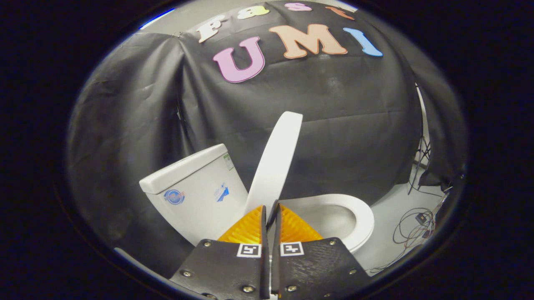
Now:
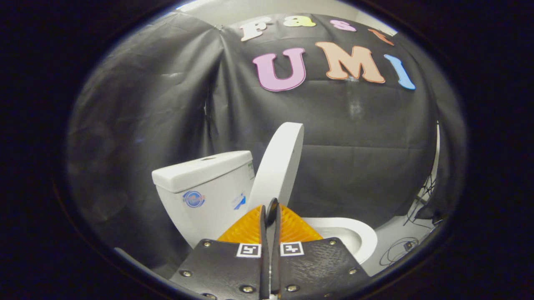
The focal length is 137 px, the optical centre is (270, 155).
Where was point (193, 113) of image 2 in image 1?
[167, 121]
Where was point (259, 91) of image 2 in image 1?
[225, 86]
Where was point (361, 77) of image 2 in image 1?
[321, 52]
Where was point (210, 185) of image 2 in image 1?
[186, 181]
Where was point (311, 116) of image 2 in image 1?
[279, 98]
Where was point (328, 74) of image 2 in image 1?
[285, 55]
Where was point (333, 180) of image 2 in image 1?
[316, 156]
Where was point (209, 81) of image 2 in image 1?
[176, 87]
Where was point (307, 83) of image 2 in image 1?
[268, 68]
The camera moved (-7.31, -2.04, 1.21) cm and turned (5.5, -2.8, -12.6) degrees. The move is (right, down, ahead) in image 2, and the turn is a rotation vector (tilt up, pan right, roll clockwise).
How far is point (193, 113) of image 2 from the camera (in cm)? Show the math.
Same point in image 1: (167, 121)
Lens distortion: too large to triangulate
Depth: about 59.5 cm
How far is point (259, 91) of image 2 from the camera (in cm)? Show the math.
Same point in image 1: (225, 86)
Lens distortion: too large to triangulate
Depth: about 74.0 cm
